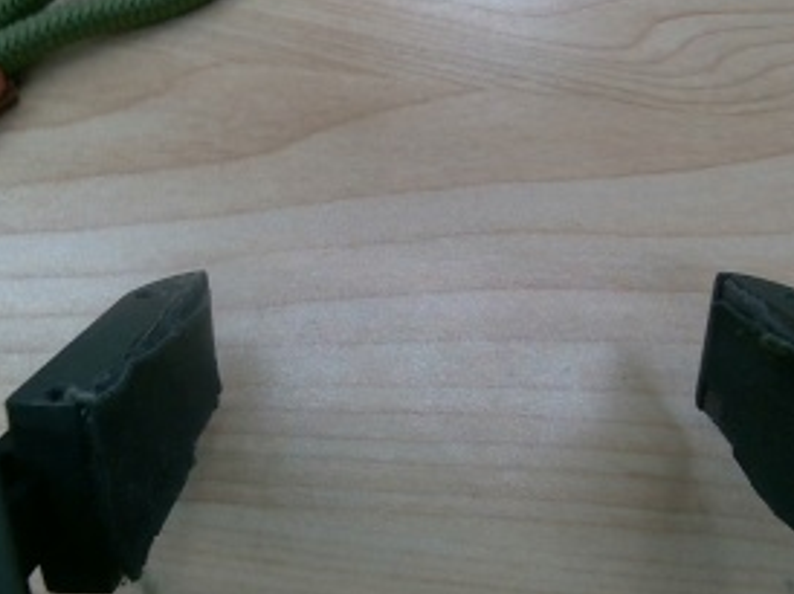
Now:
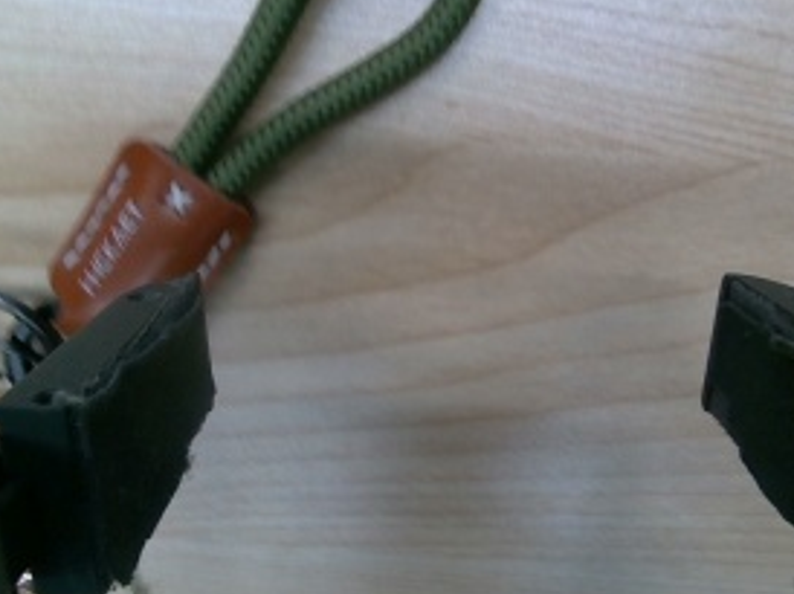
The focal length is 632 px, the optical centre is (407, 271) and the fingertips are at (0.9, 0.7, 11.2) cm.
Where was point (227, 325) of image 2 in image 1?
out of view
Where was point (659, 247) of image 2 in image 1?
[399, 148]
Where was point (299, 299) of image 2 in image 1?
[39, 179]
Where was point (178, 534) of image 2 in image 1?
out of view
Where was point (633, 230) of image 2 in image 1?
[373, 133]
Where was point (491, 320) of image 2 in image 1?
[230, 205]
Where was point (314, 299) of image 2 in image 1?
[54, 179]
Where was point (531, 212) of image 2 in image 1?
[278, 116]
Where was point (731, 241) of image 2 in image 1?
[468, 147]
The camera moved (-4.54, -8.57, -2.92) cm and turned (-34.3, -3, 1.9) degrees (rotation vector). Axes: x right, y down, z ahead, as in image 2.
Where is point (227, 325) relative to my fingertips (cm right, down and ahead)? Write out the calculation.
Match in image 1: out of view, so can't triangulate
Estimated depth ≈ 12.3 cm
Right of the camera = (x - centre x) * depth / focal length = (227 - 407) * 12.3 / 632 = -3.5 cm
Down from the camera = (y - centre y) * depth / focal length = (325 - 271) * 12.3 / 632 = 1.1 cm
Offset = (right, down, depth) - fingertips = (-3.5, 1.1, 12.3) - (0.9, 0.7, 11.2) = (-4.4, 0.4, 1.1) cm
Between the fingers? maybe
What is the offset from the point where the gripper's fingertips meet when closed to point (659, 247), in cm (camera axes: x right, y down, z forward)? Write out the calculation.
Match in image 1: (399, 148)
Lens distortion: small
With the camera's turn undone = (399, 148) rotated by (34.3, 3, -1.9) degrees = (423, -368)
Parallax in y = -368 - 247 = -615 px
Pixels from centre = -368 - 271 = -639 px
Depth = (focal length * move down - pixels from centre * move ahead) / parallax = (632 * (-8.57) - (-639) * (-2.92)) / (-615) = (-5416.24 - 1865.88) / (-615) = -7282.12 / (-615) = 11.8 cm
Right of the camera = (x - centre x) * depth / focal length = (659 - 407) * 11.8 / 632 = 4.7 cm
Down from the camera = (y - centre y) * depth / focal length = (247 - 271) * 11.8 / 632 = -0.4 cm
Offset = (right, down, depth) - fingertips = (4.7, -0.4, 11.8) - (0.9, 0.7, 11.2) = (3.8, -1.1, 0.6) cm
Between the fingers? maybe
